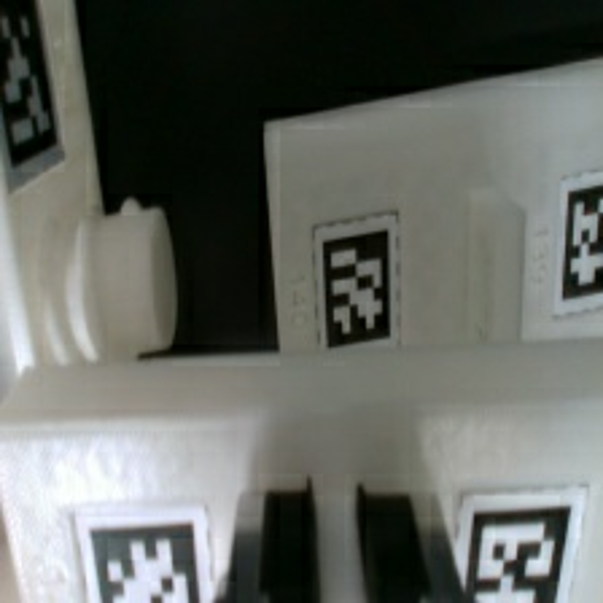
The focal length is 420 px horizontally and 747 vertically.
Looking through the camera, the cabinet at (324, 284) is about 12.7 cm away.
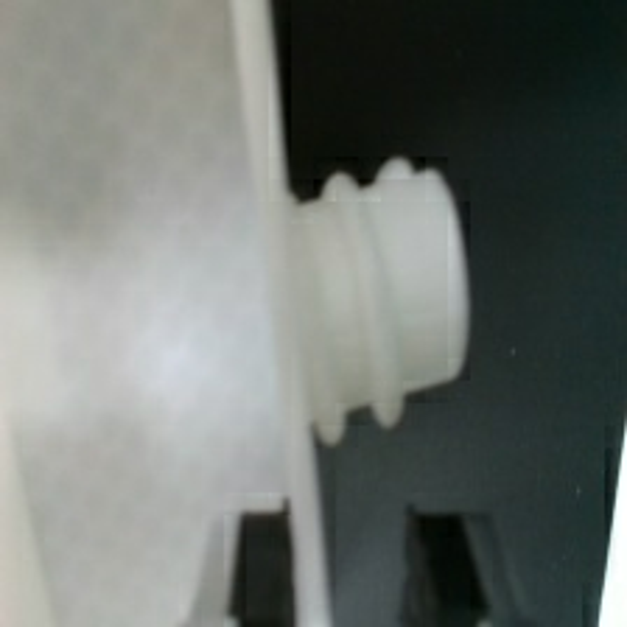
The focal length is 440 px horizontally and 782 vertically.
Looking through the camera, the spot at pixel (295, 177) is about 10.4 cm away.
